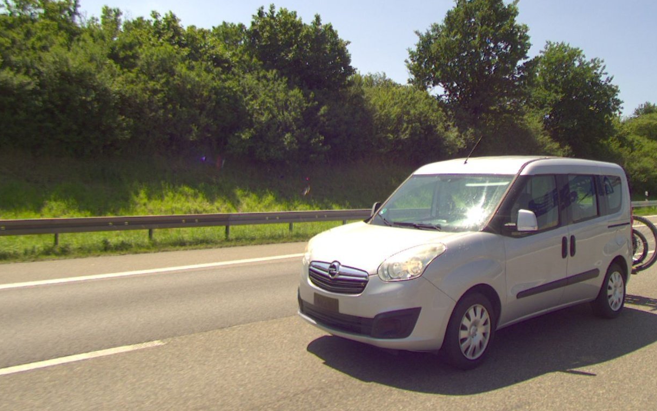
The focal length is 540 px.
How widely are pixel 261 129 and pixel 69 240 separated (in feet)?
38.1

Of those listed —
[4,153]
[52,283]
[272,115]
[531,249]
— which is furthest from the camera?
[272,115]

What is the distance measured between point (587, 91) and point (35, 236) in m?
39.8

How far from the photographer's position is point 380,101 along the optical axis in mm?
26558

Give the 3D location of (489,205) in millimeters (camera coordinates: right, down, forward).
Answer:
(1985, 1, 6555)

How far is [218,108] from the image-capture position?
20.6m

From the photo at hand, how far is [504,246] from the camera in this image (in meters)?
4.67

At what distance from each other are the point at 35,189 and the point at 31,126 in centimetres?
209

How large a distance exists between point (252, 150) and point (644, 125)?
47.5m

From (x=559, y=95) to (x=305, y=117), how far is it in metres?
23.9

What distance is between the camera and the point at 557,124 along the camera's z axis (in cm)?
3910

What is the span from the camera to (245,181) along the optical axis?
2000cm

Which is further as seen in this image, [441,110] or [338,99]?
[441,110]

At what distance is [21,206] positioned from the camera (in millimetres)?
14421

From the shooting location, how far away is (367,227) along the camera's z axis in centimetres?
586

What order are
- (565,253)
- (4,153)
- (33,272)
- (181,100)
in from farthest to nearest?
(181,100), (4,153), (33,272), (565,253)

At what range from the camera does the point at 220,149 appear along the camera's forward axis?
2103cm

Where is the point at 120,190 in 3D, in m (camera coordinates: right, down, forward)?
(-6.38, -0.47, 16.69)

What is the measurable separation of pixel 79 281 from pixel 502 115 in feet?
99.0

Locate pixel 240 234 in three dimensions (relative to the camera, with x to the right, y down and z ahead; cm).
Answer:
(-223, 71, 1378)

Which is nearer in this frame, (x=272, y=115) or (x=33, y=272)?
(x=33, y=272)

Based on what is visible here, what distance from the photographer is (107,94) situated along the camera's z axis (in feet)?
56.2

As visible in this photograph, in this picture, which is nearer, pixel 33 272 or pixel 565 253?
pixel 565 253
